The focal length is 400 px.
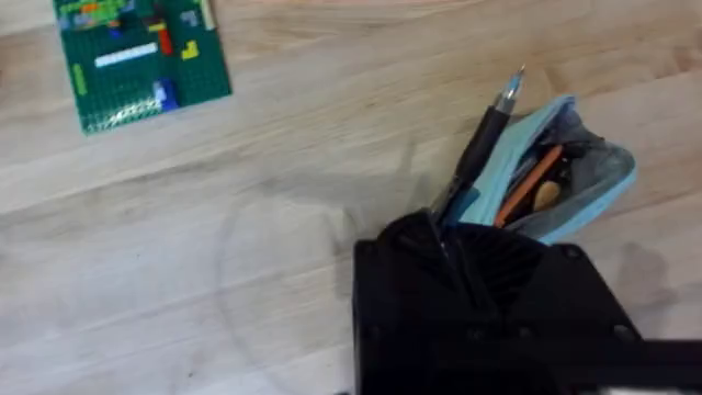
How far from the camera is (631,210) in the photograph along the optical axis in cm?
44.2

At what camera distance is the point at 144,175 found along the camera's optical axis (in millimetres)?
433

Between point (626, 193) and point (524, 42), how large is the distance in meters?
0.205

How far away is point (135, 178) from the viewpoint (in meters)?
0.432

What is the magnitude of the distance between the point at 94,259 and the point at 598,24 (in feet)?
2.036

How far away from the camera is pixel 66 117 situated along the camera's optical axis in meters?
0.437

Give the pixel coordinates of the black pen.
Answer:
(486, 134)

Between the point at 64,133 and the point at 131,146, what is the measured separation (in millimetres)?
74

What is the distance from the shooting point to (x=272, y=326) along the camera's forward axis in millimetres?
419

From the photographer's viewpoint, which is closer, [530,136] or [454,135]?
[530,136]

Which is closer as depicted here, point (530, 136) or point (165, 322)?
point (530, 136)

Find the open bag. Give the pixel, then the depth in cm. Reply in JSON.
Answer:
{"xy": [598, 188], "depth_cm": 38.4}

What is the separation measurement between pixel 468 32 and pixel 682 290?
0.368m

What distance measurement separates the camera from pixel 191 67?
0.442m

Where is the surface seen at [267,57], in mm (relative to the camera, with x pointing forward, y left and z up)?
(450, 91, 162)

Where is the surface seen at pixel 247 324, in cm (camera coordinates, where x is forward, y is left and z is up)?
(41.9, 10.5, -12.8)

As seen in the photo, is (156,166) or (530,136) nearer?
(530,136)

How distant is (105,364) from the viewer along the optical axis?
1.346 ft

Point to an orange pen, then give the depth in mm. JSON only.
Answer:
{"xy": [530, 182], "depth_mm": 408}

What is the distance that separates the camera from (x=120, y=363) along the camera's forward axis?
41.1cm
